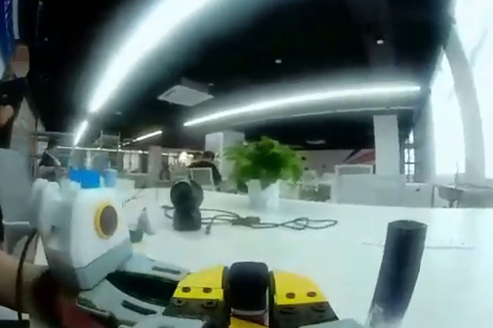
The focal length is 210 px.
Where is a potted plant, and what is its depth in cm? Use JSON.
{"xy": [264, 163], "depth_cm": 83.8}
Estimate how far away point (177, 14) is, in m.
1.656
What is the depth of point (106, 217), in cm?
11.5
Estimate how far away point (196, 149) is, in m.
4.870
